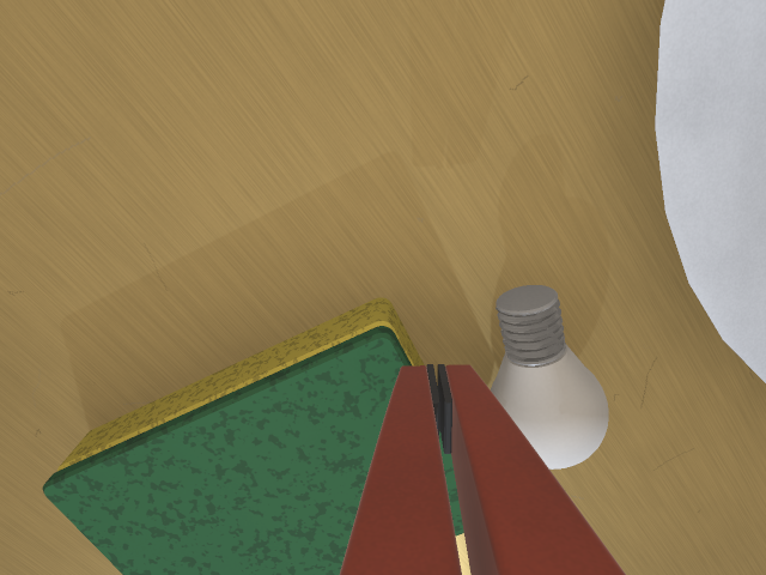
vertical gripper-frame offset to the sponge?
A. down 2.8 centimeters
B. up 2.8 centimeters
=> A.
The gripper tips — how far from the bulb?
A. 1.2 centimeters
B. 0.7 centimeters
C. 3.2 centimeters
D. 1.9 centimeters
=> C.
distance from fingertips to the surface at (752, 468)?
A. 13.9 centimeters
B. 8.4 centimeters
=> A.
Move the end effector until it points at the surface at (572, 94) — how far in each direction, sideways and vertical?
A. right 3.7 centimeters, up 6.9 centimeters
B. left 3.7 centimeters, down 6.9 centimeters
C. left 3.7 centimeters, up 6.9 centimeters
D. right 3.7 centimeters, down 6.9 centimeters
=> A.
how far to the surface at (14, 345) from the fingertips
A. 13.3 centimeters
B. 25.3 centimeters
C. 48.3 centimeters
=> A.
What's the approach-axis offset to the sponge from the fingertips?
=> 0.7 centimeters.
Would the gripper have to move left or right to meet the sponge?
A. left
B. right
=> A.
